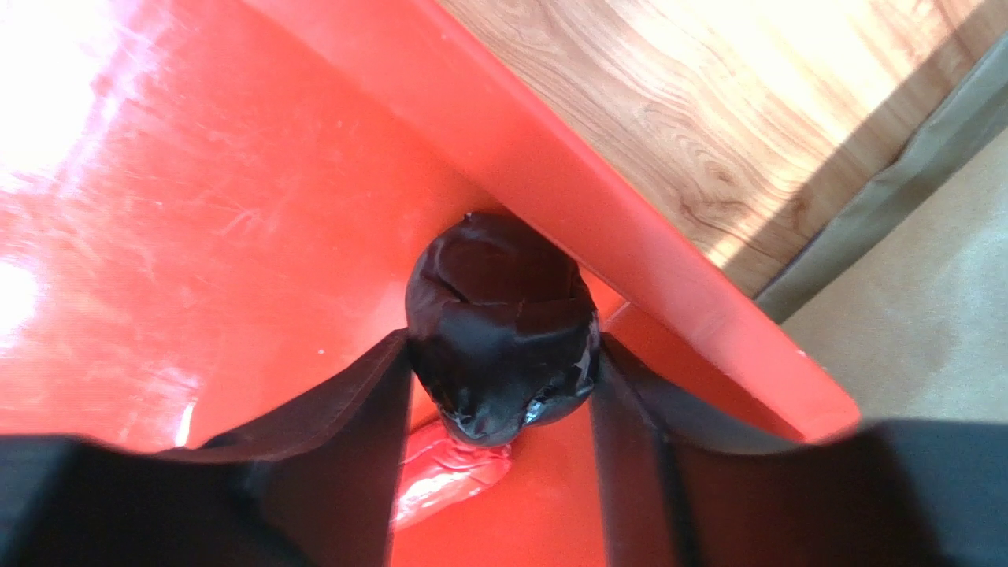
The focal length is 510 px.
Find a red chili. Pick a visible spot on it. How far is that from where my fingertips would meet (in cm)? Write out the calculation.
Where the fingertips would meet: at (495, 340), depth ≈ 14.9 cm
Red chili: at (450, 478), depth ≈ 18.7 cm
Ahead = object depth - fingertip depth = 18.7 - 14.9 = 3.8 cm
Right of the fingertips ≈ -1.7 cm
Down from the fingertips ≈ 5.5 cm
Straight-line distance = √(ahead² + right² + down²) = √(3.8² + (-1.7)² + 5.5²) = 6.9 cm
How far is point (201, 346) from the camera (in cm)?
16.8
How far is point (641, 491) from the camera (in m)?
0.085
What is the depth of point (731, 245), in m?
0.187
